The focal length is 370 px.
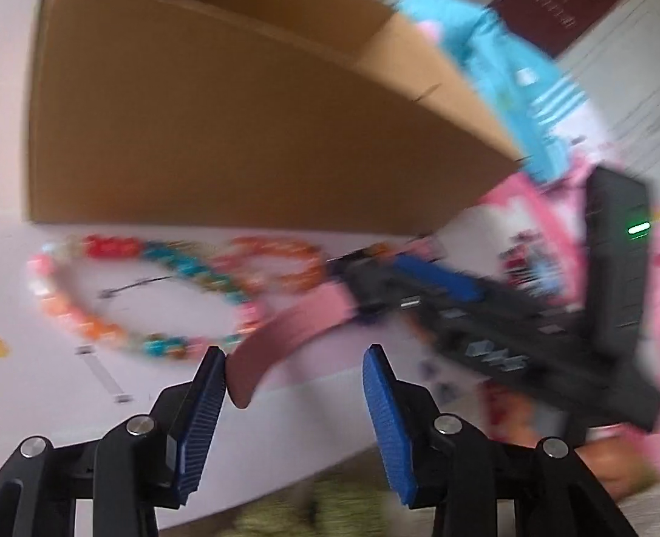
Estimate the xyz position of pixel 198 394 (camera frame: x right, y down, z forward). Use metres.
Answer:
(-0.033, 0.032, 0.087)

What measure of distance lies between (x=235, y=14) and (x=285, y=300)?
275 mm

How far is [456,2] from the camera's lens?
56.8 centimetres

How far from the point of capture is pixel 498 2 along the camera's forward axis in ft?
7.55

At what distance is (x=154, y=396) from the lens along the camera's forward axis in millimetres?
124

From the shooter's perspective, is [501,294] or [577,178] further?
[577,178]

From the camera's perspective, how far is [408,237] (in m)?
0.30

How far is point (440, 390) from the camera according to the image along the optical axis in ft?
0.75

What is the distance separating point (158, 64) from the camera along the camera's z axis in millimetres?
98

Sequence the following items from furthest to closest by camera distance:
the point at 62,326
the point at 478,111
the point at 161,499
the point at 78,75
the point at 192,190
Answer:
the point at 478,111 → the point at 192,190 → the point at 62,326 → the point at 78,75 → the point at 161,499

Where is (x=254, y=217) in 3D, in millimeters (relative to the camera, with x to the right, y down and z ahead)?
(-41, -28, 200)

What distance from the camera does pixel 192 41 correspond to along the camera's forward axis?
3.77 inches

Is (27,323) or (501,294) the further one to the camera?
(501,294)

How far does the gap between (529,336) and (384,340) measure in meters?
0.10

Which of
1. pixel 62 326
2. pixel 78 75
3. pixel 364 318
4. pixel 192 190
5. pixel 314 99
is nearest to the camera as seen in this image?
pixel 78 75

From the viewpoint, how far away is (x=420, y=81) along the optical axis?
317 millimetres

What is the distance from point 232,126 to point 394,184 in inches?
4.54

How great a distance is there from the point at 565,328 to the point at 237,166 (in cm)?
15.8

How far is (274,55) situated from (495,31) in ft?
2.21

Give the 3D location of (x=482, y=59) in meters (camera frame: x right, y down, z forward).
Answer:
(0.296, -0.389, 0.582)

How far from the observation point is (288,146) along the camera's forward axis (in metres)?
0.16

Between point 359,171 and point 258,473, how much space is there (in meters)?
0.16
